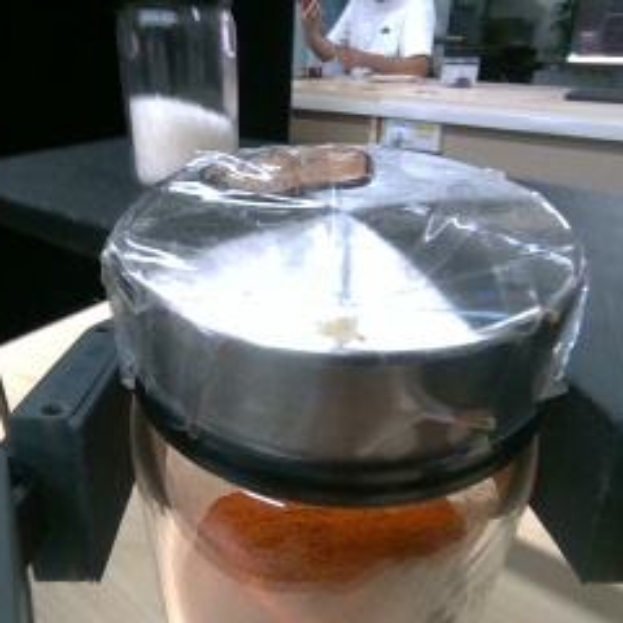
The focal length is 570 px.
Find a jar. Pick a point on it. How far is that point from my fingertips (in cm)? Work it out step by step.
Where the fingertips would meet: pixel (314, 344), depth: about 11.2 cm
Jar: pixel (175, 35), depth: about 25.4 cm
Forward = object depth - fingertip depth = 25.4 - 11.2 = 14.2 cm
Right of the fingertips: about -5.1 cm
Down from the fingertips: about -13.1 cm
Straight-line distance = sqrt(forward^2 + right^2 + down^2) = sqrt(14.2^2 + (-5.1)^2 + (-13.1)^2) = 20.0 cm
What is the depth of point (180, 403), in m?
0.069
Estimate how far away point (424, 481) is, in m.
0.069
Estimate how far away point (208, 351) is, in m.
0.062
